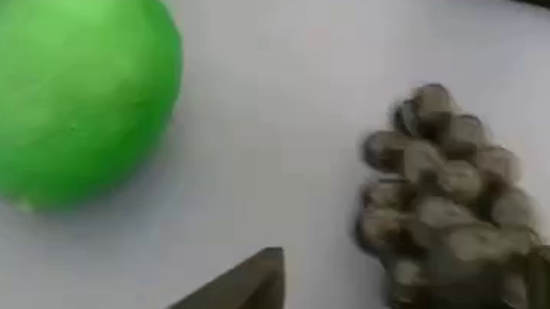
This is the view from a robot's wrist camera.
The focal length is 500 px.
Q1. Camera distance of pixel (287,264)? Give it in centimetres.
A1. 16.8 cm

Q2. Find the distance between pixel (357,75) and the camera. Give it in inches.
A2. 8.8 in

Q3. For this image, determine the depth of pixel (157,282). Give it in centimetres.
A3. 16.3 cm

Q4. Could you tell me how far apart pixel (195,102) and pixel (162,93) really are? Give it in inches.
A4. 2.2 in

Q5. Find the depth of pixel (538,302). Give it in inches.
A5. 3.6 in

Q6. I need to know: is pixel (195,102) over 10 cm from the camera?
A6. yes

